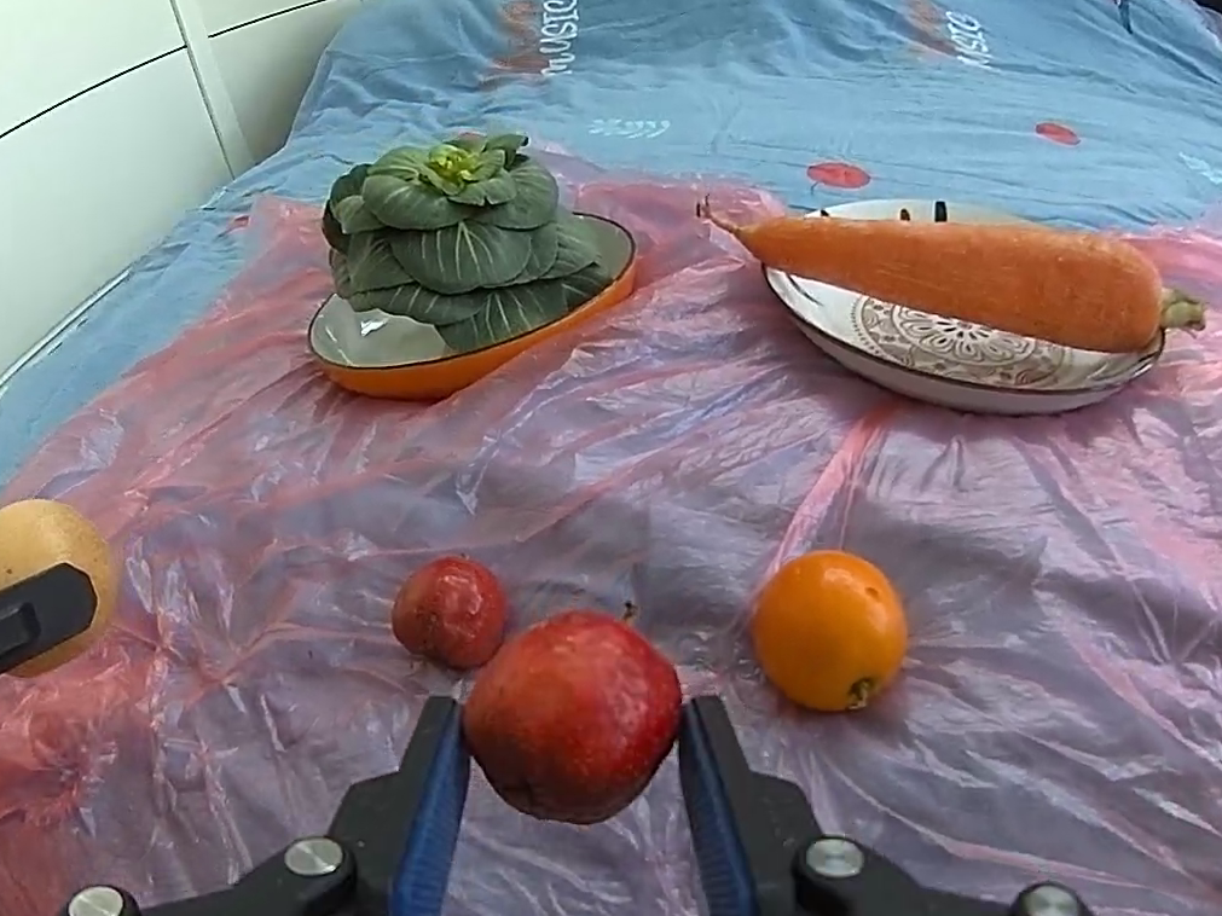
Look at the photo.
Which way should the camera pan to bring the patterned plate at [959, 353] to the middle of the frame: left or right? Right
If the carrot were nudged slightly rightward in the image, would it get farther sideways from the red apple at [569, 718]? Yes
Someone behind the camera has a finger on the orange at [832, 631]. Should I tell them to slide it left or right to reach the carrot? Right
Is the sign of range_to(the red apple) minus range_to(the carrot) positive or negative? Negative
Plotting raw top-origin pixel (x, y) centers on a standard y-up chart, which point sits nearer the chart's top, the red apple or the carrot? The red apple
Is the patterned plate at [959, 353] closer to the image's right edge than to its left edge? Yes
